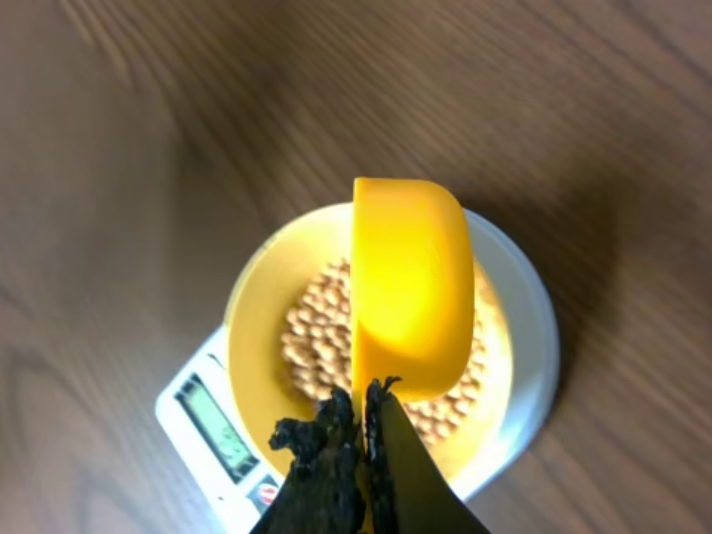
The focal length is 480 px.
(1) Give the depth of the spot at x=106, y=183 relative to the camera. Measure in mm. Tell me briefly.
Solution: Maybe 353 millimetres.
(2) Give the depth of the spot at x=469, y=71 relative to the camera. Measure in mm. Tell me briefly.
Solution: Maybe 275 millimetres.
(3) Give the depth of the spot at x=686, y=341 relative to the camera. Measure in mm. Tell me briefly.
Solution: Maybe 225 millimetres.
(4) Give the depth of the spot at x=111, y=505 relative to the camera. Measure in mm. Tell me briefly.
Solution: Maybe 316 millimetres.
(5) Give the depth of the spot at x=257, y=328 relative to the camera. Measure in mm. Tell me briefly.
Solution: Maybe 219 millimetres.
